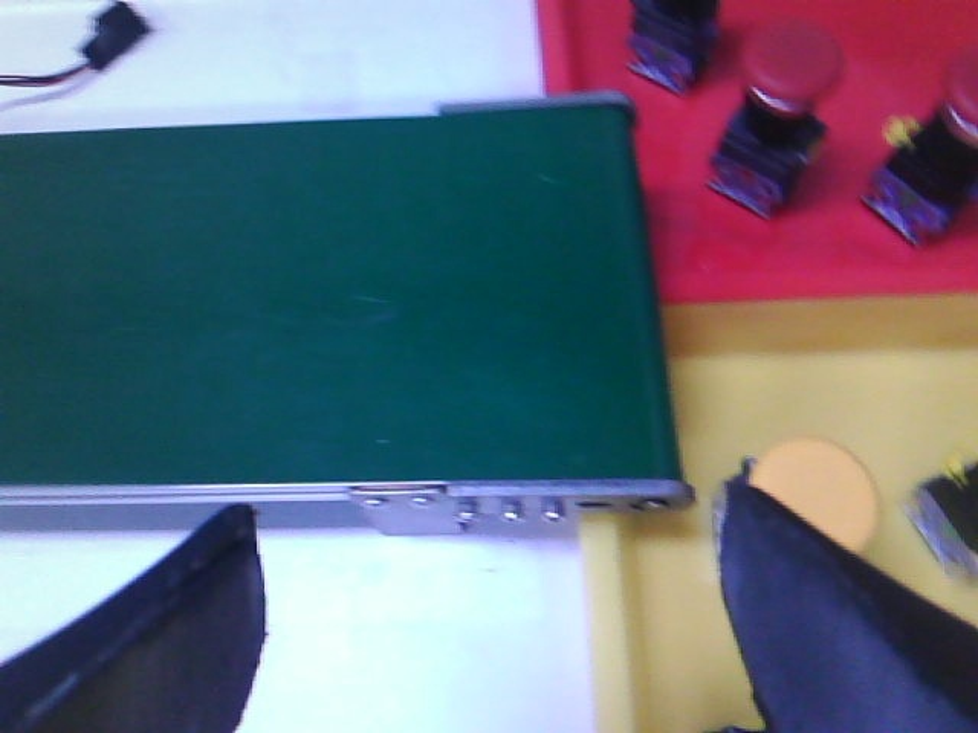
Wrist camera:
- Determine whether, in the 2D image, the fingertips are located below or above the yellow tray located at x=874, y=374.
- below
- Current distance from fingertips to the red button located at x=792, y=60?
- 26.0 cm
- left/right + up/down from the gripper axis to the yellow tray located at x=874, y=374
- 16.3 cm right, 5.3 cm down
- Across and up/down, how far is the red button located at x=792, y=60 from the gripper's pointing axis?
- 11.6 cm right, 7.2 cm up
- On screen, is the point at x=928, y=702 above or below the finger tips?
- below
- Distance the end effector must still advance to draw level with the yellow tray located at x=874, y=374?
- 20.4 cm
